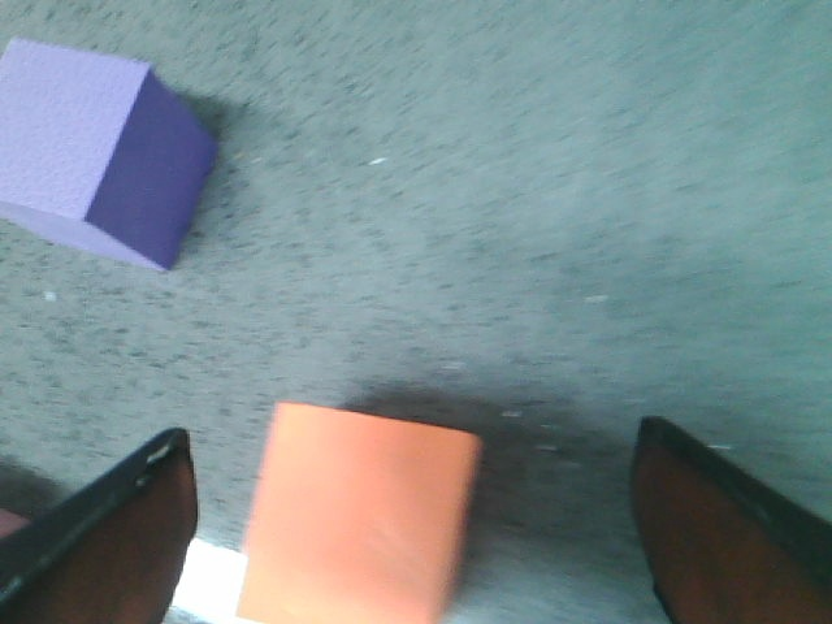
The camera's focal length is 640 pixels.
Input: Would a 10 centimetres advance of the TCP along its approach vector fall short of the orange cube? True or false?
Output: False.
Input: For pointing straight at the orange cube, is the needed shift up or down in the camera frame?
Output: down
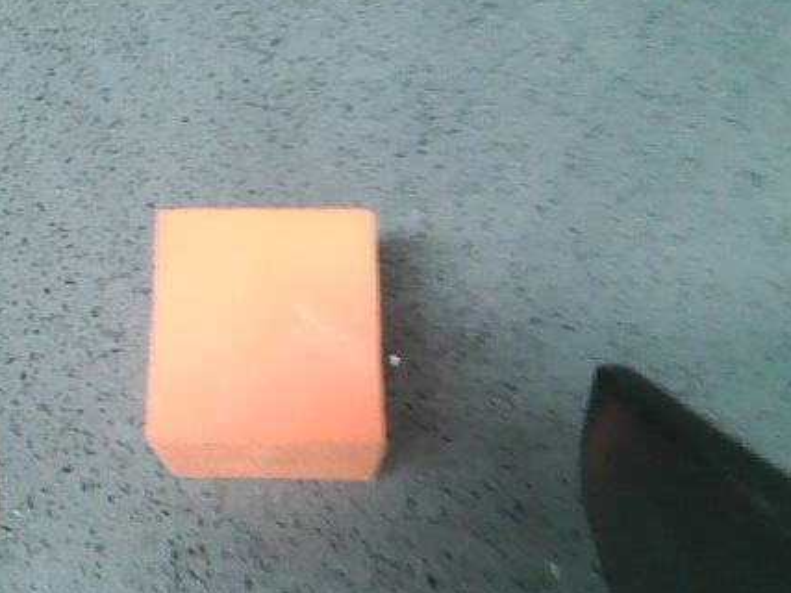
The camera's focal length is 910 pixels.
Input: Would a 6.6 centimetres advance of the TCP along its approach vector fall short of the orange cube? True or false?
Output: True.
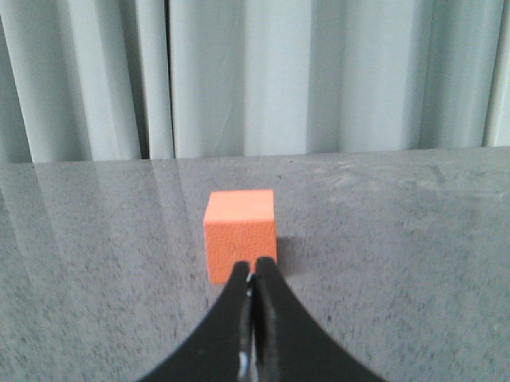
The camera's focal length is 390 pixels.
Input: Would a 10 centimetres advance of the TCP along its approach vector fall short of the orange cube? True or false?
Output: True.
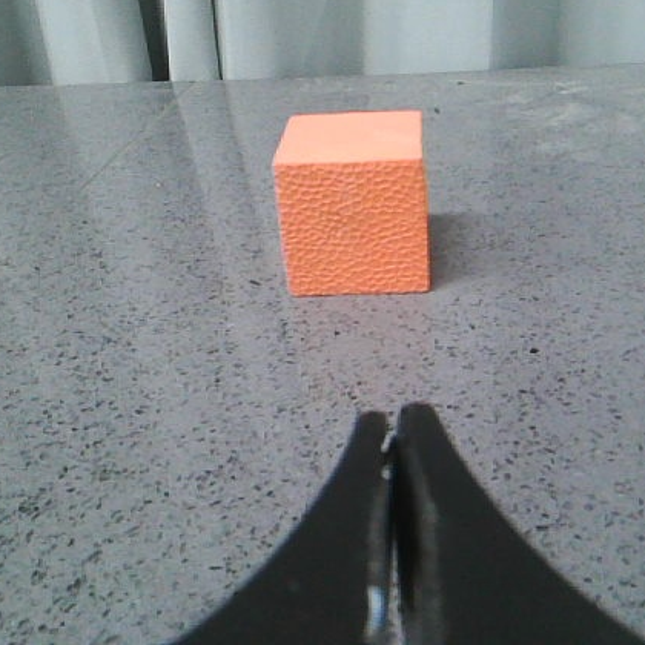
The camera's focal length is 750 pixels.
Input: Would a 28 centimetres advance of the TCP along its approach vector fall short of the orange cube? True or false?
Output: False.
